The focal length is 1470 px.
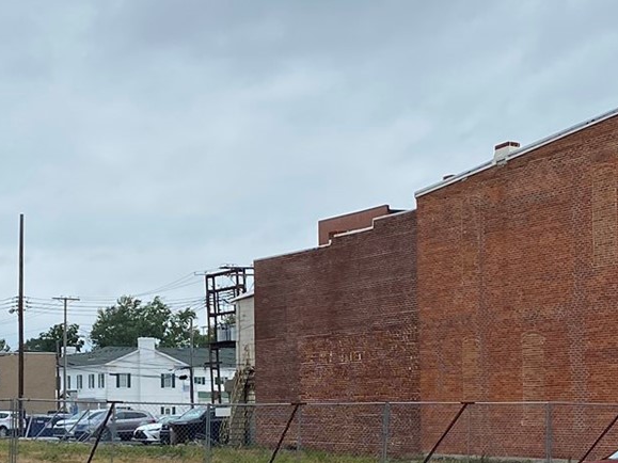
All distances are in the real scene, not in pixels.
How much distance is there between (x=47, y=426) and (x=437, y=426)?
1021 inches

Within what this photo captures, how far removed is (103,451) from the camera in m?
43.7

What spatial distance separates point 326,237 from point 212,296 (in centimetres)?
707

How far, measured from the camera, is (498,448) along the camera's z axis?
133ft

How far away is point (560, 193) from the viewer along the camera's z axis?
131 ft

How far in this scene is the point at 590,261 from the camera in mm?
38618

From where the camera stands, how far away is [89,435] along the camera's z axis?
56.9m

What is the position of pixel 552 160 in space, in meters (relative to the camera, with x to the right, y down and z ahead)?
(6.36, -1.84, 40.29)

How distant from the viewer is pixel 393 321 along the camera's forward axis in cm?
4762

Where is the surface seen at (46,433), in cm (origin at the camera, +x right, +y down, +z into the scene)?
(-1135, 876, 6242)

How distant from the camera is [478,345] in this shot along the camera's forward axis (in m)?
43.2

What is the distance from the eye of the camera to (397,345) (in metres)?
47.2

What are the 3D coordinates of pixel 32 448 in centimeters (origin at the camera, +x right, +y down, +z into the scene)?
(-821, 647, 4282)

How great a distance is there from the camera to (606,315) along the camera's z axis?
37.9 m
